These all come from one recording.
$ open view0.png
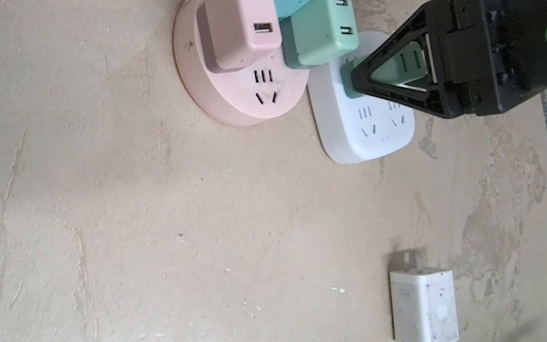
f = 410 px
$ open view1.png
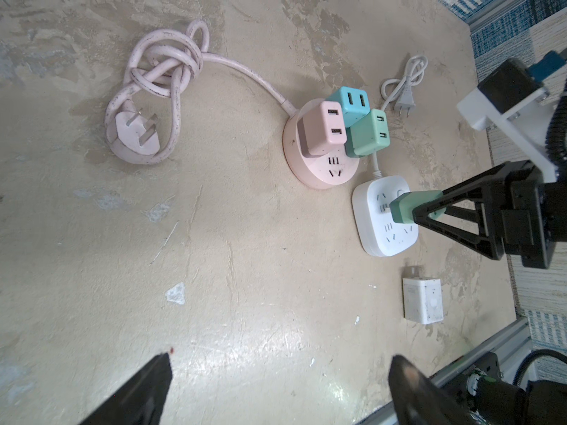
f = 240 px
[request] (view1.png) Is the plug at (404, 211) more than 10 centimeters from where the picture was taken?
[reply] yep
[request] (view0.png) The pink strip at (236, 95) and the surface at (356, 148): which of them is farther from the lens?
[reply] the surface at (356, 148)
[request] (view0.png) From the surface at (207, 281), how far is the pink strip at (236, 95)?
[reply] 11.6 centimeters
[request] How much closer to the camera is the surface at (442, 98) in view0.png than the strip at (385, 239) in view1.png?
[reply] 5.2 centimeters
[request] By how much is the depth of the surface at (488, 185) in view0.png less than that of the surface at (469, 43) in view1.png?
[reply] 8.8 centimeters
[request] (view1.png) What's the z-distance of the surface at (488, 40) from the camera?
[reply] 63.8 centimeters
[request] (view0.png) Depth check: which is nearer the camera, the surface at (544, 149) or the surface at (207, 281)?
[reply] the surface at (207, 281)
